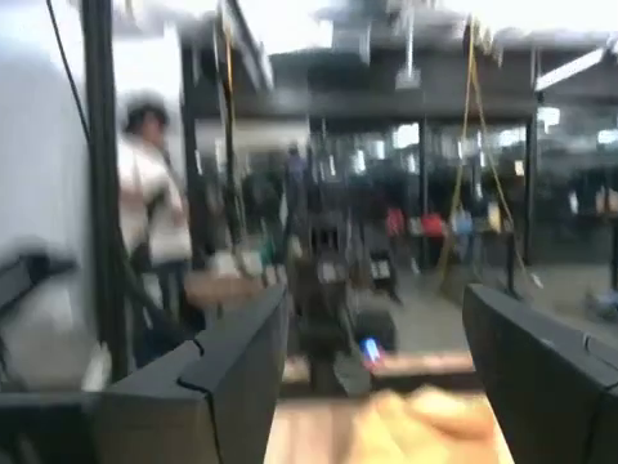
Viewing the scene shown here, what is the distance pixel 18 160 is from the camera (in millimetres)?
3264

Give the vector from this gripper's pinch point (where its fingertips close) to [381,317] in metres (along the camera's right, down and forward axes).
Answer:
(0.373, 0.441, 2.122)

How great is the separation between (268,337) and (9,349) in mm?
936

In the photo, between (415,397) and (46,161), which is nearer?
(415,397)

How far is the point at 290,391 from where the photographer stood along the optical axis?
742mm

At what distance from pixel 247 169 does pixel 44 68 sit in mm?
1920

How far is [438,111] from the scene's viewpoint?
4.427 meters

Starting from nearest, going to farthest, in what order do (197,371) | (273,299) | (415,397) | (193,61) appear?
(197,371), (273,299), (415,397), (193,61)

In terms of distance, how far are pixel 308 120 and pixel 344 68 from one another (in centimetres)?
66.1

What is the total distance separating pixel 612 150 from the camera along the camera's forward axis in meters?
4.359

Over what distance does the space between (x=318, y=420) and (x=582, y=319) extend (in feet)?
12.630

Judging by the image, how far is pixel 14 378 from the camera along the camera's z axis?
2.583 feet

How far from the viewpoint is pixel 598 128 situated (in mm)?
4359

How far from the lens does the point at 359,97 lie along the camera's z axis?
175.28 inches

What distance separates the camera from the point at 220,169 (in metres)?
4.344

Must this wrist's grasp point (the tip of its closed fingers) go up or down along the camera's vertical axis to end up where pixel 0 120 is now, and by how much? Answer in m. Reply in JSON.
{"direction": "up", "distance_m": 0.802}

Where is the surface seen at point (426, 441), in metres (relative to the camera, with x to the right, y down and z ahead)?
(0.162, 0.288, 0.562)

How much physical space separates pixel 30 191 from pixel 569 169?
514.9 centimetres

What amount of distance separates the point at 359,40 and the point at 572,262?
11.149ft

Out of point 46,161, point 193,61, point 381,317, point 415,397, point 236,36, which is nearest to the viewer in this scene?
point 415,397

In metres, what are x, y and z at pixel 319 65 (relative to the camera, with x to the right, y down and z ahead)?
(0.122, -1.759, 4.411)

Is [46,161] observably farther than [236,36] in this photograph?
No

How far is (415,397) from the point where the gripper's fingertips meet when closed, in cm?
63.2

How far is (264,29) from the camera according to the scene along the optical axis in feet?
12.723

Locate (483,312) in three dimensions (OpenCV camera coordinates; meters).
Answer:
(0.039, 0.018, 0.091)

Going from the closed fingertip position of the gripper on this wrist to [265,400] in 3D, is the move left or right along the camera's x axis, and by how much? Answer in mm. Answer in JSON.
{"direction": "left", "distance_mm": 29}

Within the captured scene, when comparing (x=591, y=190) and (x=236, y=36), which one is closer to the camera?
(x=236, y=36)
